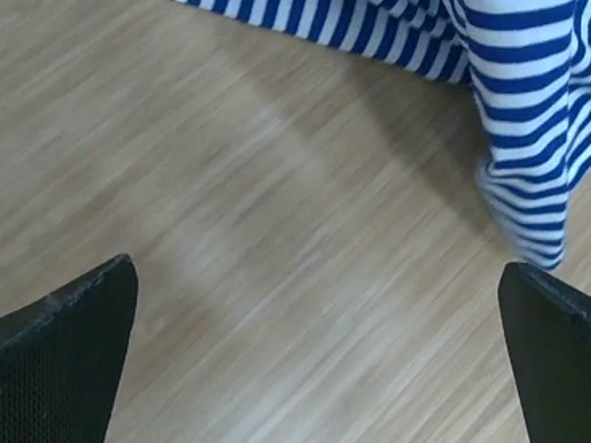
**Can you tell how far the point at (202, 129) is from the camera?**
0.239 meters

**Camera distance of the point at (471, 152)?**
0.270 meters

**How far away from the viewer does the point at (42, 332) sit?**
0.102 meters

**I want the depth gap: how far behind the point at (517, 134) is the point at (311, 158)?**
0.058 meters

